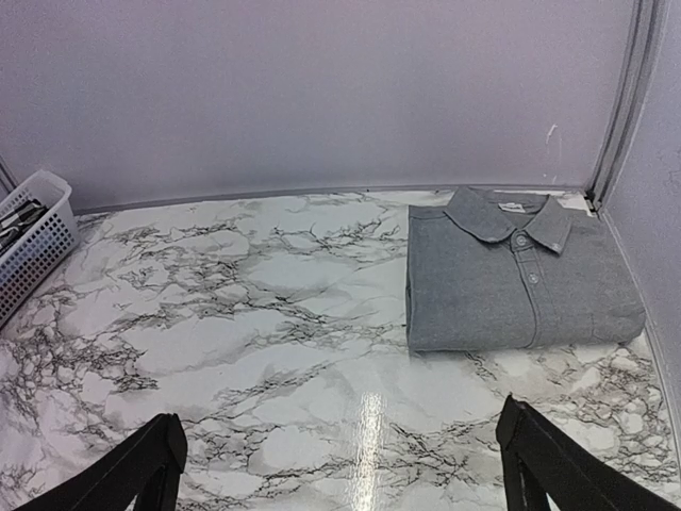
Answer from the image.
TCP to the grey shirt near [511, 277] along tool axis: 24.5 cm.
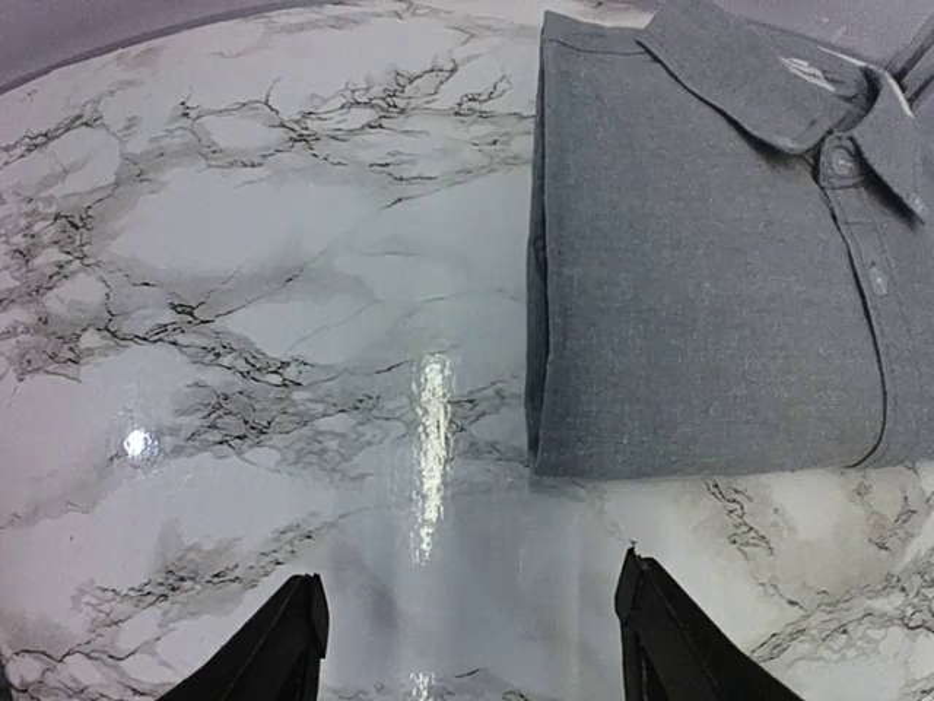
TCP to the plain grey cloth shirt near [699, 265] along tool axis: 8.9 cm.
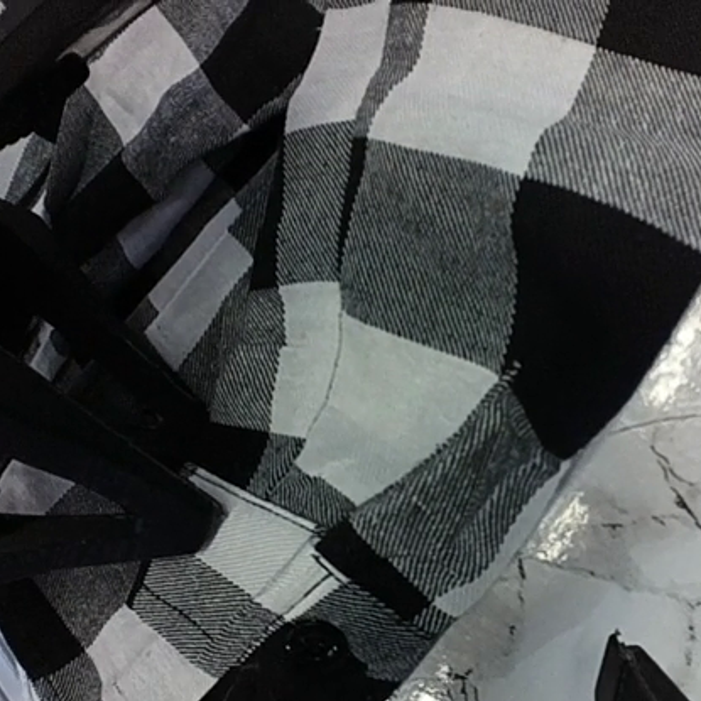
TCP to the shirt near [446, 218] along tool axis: 5.1 cm.
